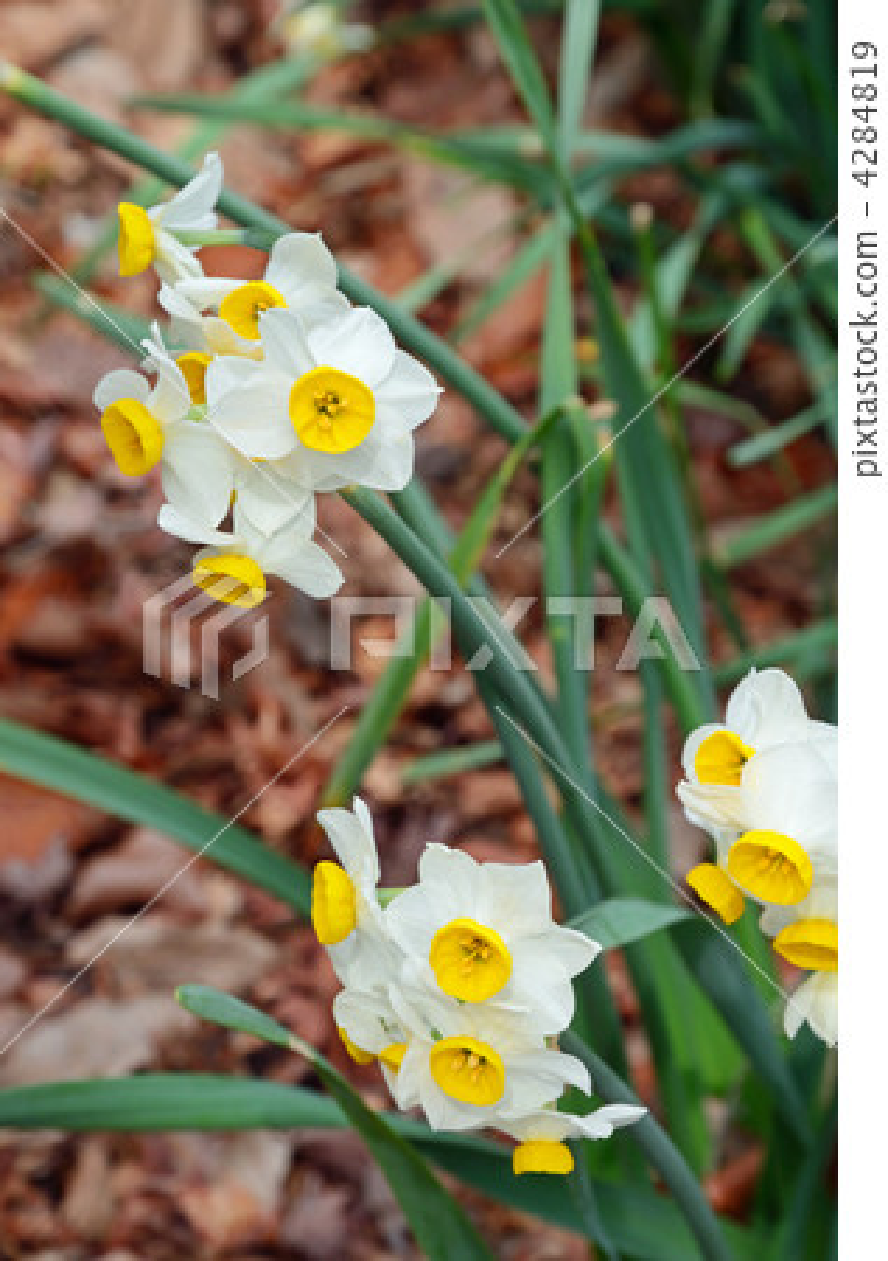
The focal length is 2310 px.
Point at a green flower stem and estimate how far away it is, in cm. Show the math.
Location: (536, 802)
Endpoints: (418, 483), (626, 1066)
Size in the image = √((626 - 418)² + (1066 - 483)²) = 619 px
Actual size ≈ 10.4 cm
Distance from the camera = focal length × actual size / size in the image = 2310 × 10.4 / 619 = 38.8 cm
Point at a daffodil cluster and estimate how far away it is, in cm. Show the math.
Location: (259, 396)
Endpoints: (208, 155), (309, 592)
Size in the image = √((309 - 208)² + (592 - 155)²) = 449 px
Actual size ≈ 6.5 cm
Distance from the camera = focal length × actual size / size in the image = 2310 × 6.5 / 449 = 33.4 cm
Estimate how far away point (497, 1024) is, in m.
0.33
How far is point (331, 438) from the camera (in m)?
0.33
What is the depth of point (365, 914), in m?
0.34
